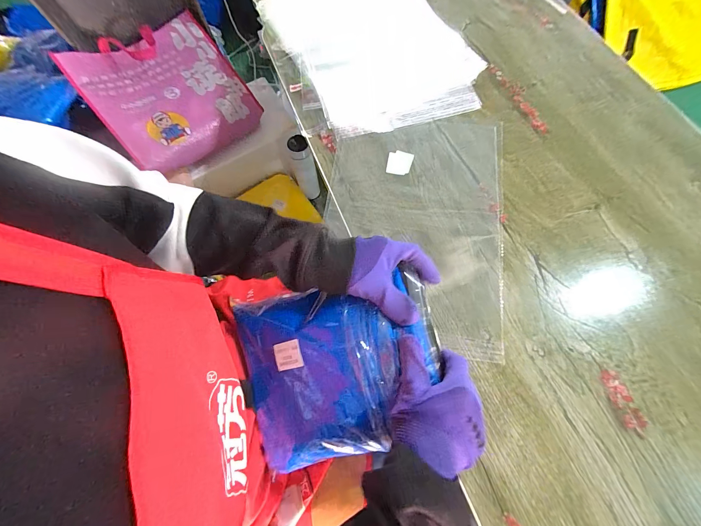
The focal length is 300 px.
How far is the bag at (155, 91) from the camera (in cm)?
74.2
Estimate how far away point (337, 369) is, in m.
0.318
